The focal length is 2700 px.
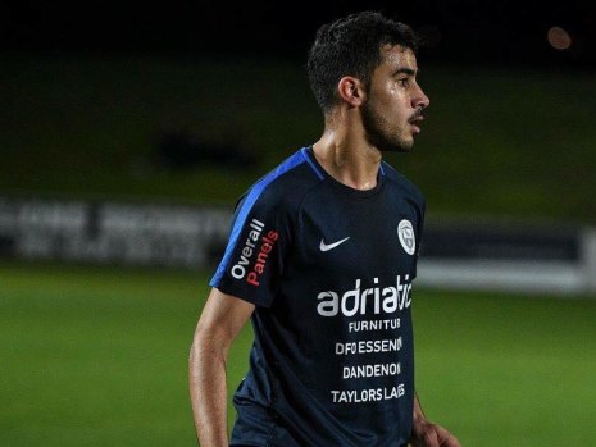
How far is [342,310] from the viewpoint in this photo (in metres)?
7.47

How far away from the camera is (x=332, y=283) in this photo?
295 inches

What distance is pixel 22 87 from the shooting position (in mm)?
60811

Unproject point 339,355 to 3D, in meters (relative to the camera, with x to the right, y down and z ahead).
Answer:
(0.11, 0.36, 7.46)

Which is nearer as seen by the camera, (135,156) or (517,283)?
(517,283)

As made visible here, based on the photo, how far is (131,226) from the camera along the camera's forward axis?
143 feet

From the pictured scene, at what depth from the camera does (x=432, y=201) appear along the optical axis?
51.1m

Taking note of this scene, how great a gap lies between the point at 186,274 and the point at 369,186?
114 ft

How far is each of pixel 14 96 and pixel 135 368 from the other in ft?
119

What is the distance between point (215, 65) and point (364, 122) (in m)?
55.5

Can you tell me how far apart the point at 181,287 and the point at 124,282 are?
1184 mm

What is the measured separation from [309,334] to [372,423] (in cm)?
32

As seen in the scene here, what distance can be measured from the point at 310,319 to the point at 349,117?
2.19ft

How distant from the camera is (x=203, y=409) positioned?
23.5 feet

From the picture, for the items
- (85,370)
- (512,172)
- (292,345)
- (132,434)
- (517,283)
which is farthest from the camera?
(512,172)

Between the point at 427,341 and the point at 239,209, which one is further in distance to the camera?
the point at 427,341

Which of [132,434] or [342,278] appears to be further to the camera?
[132,434]

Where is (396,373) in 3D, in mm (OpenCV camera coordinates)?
(280, 425, 7670)

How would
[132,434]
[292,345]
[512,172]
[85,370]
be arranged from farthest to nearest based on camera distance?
1. [512,172]
2. [85,370]
3. [132,434]
4. [292,345]

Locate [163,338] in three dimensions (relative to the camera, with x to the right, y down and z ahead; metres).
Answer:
(-1.42, 1.21, 28.46)

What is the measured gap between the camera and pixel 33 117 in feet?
192

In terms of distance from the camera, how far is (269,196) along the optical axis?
24.3ft

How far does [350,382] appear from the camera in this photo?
7.47 m
